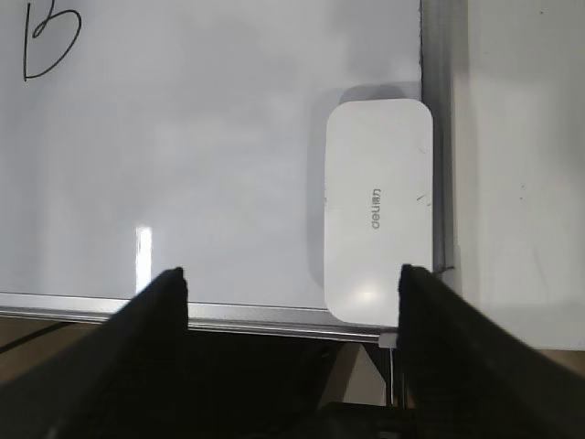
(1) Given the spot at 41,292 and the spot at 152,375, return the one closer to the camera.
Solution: the spot at 152,375
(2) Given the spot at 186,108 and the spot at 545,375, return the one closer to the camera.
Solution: the spot at 545,375
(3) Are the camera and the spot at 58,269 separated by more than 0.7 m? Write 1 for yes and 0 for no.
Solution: 0
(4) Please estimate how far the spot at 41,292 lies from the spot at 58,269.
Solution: 0.023 m
